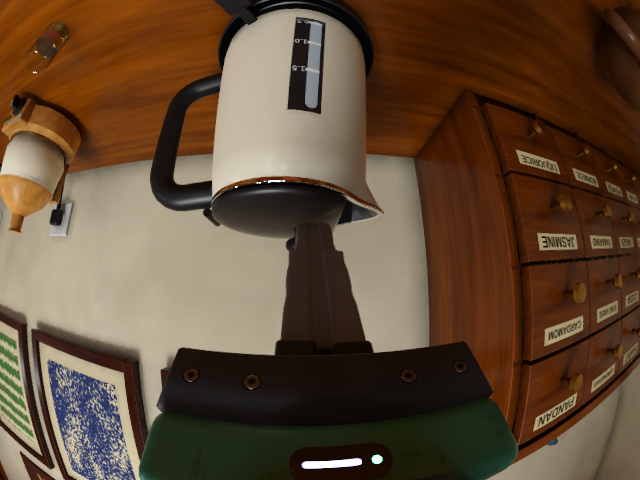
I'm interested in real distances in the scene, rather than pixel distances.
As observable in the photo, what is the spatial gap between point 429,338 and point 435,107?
1.292 feet

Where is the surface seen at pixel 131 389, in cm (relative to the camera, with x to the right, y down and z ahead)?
(-35.3, 28.0, 33.7)

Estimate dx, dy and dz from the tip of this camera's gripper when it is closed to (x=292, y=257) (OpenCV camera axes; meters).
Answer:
(-0.009, 0.012, -0.045)

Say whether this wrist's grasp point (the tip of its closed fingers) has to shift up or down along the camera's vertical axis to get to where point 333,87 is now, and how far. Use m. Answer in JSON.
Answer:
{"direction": "up", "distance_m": 0.109}

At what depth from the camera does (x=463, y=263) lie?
329mm

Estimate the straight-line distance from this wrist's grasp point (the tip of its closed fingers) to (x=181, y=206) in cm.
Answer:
11.9

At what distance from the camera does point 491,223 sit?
10.50 inches

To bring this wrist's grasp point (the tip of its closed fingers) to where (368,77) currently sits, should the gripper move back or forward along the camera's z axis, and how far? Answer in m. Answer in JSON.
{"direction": "forward", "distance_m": 0.128}

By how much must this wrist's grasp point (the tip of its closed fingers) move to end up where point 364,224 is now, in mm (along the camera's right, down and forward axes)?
(85, -24, 294)

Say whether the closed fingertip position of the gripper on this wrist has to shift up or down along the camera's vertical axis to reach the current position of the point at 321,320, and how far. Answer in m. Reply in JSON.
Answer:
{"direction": "down", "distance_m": 0.031}

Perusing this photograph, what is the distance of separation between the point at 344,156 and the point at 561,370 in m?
0.353

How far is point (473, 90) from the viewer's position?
0.953ft

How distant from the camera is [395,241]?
45.8cm

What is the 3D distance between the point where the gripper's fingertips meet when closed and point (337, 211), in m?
0.025

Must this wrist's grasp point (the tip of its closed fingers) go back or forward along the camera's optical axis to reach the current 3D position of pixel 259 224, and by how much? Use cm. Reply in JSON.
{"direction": "forward", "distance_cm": 2.5}

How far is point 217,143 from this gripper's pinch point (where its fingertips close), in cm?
10.1

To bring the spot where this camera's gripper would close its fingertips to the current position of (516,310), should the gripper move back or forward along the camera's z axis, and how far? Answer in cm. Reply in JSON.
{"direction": "forward", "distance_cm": 5.1}

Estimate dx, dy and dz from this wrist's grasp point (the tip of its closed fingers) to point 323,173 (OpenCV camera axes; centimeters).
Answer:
(0.7, -3.8, -1.0)

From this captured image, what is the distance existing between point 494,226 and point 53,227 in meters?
0.894

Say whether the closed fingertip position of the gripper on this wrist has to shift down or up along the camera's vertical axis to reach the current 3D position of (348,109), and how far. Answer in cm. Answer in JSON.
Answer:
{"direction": "up", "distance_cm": 9.5}
